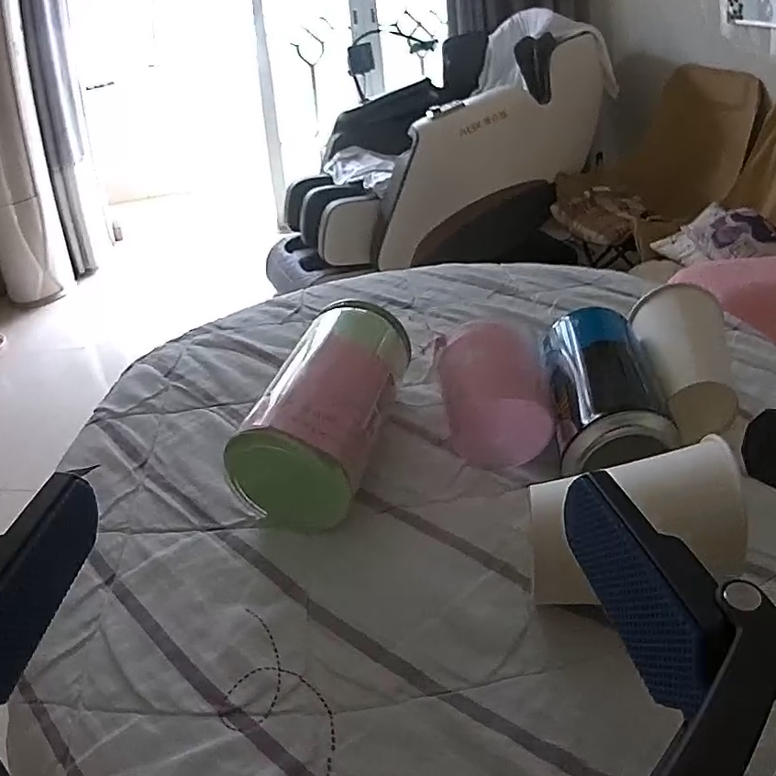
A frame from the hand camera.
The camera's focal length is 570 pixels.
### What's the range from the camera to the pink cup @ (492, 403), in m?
The pink cup @ (492, 403) sits 0.283 metres from the camera.

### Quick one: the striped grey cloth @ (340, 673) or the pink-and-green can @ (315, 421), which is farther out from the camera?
Comparing the striped grey cloth @ (340, 673) and the pink-and-green can @ (315, 421), the more distant object is the pink-and-green can.

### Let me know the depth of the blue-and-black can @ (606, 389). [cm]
The z-distance from the camera to the blue-and-black can @ (606, 389) is 25.9 centimetres.

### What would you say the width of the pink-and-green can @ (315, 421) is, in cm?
To fit around the pink-and-green can @ (315, 421), the fingers should spread 6.1 centimetres.

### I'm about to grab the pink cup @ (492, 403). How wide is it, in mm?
Side to side, the width of the pink cup @ (492, 403) is about 57 millimetres.

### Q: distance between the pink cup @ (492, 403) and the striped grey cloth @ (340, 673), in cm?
The distance from the pink cup @ (492, 403) to the striped grey cloth @ (340, 673) is 15.5 centimetres.

